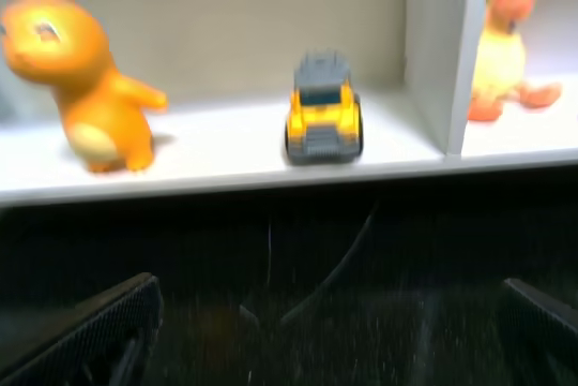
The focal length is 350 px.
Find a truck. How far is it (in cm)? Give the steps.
Pixel: (323, 107)
Edge pixels: (289, 107), (359, 107)
Size in pixels = 359 - 289 = 70 px
Physical size ~ 5.5 cm
Distance = focal length * physical size / size in pixels = 350 * 5.5 / 70 = 27.5 cm
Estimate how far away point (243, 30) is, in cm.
40.0
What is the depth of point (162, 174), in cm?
30.0
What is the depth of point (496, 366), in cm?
23.2
